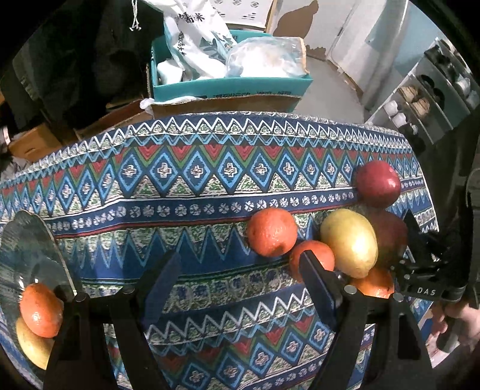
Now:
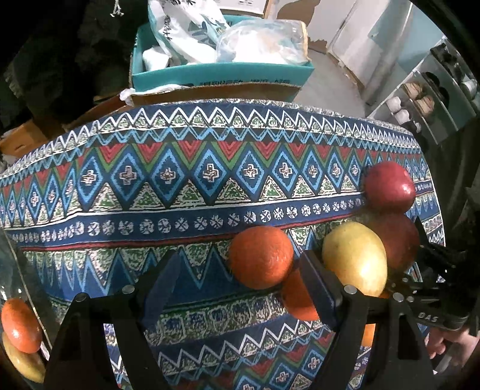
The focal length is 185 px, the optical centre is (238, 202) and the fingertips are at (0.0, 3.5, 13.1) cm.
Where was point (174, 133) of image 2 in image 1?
[200, 138]
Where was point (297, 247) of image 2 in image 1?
[300, 230]
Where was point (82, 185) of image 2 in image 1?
[124, 177]
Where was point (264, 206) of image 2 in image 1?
[272, 196]
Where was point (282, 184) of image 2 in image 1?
[286, 180]
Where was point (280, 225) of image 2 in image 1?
[285, 211]
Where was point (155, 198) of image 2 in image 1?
[187, 188]
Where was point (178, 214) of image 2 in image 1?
[206, 201]
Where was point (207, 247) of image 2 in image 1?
[229, 227]
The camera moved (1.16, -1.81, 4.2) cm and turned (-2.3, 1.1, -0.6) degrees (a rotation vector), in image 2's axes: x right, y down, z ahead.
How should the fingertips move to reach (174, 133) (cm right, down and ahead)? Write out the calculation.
Same point in image 1: (200, 138)
Lens distortion: too large to triangulate
Depth ≈ 14.5 cm
Right of the camera ≈ -5.6 cm
Down from the camera ≈ -6.0 cm
Offset = (right, down, depth) - fingertips = (-5.6, -6.0, 14.5) - (0.0, 3.5, 13.1) = (-5.6, -9.5, 1.4) cm
If I closed now, would that point be between the fingertips? no
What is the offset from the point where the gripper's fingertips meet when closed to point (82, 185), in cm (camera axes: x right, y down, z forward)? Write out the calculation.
Same point in image 1: (124, 177)
Lens distortion: too large to triangulate
Depth ≈ 11.1 cm
Right of the camera ≈ -12.9 cm
Down from the camera ≈ -1.4 cm
Offset = (right, down, depth) - fingertips = (-12.9, -1.4, 11.1) - (0.0, 3.5, 13.1) = (-12.9, -4.9, -2.0) cm
If I closed now, would that point be between the fingertips? no
